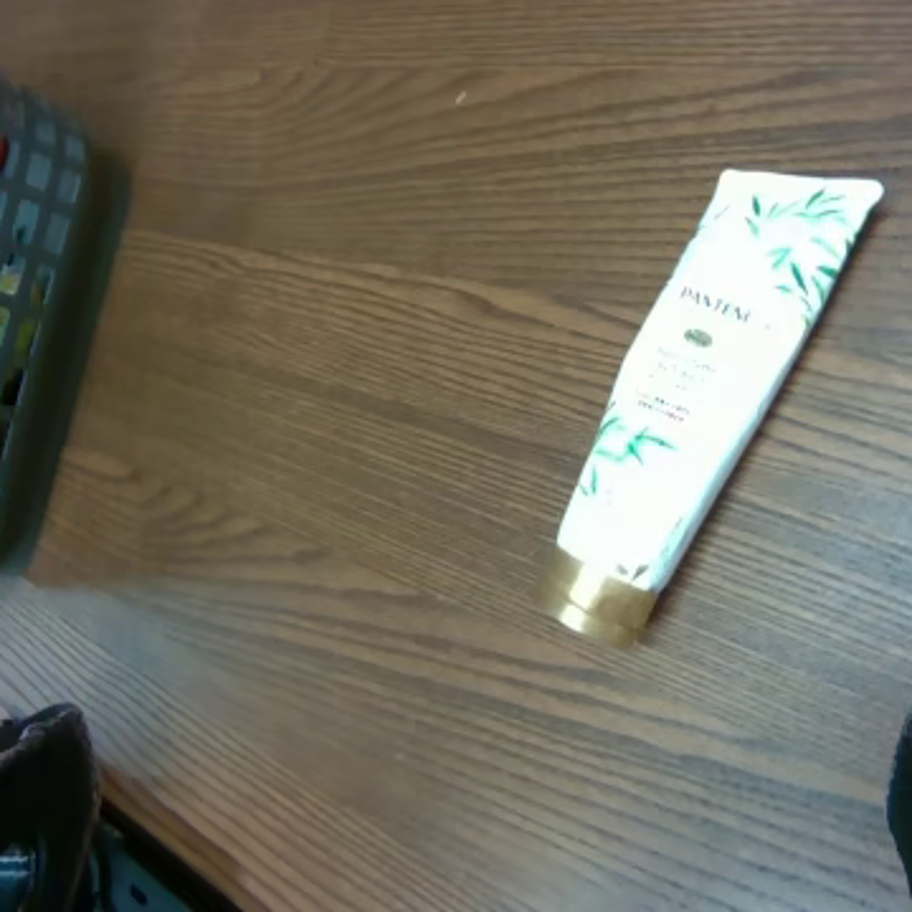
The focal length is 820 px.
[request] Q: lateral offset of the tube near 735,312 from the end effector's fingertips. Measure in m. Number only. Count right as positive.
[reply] 0.099
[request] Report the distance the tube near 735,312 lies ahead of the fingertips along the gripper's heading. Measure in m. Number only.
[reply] 0.257
